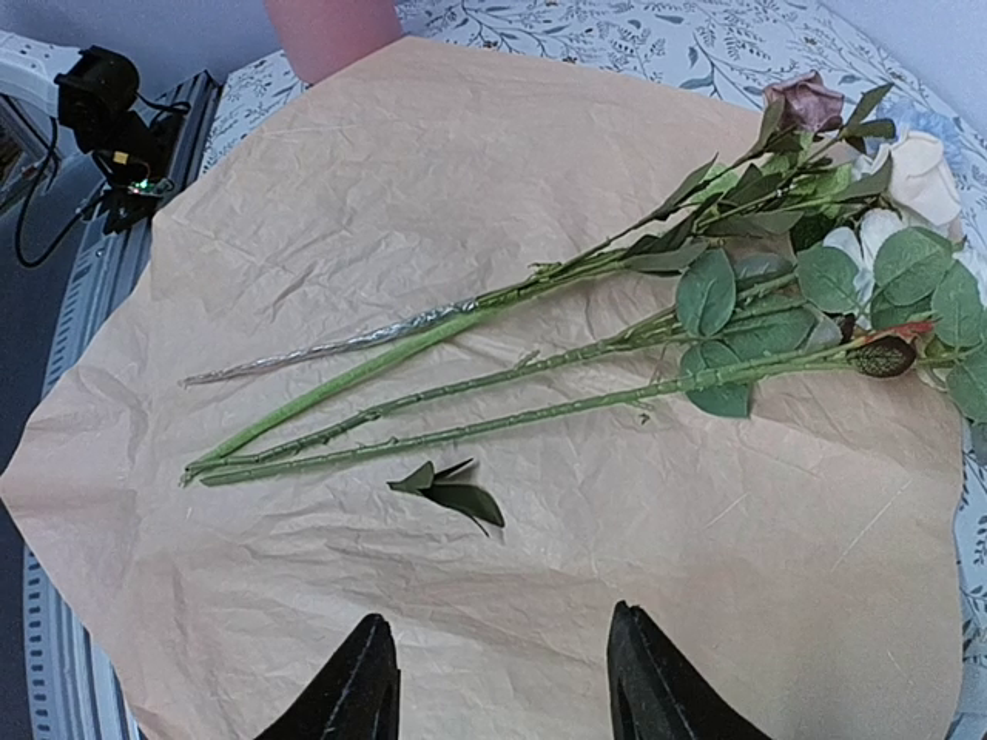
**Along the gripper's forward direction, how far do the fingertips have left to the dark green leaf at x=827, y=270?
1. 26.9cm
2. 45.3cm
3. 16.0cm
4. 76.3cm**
3

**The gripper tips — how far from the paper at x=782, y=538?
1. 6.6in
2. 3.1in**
1

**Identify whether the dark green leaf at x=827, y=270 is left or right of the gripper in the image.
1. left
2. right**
2

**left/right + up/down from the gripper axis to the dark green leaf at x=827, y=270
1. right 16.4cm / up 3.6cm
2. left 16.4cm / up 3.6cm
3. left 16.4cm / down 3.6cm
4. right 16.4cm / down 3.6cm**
1

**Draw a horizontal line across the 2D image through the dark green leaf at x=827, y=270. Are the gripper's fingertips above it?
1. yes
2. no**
2

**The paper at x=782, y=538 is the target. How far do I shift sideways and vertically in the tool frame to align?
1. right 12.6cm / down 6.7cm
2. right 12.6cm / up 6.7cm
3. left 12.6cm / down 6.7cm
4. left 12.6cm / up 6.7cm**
1

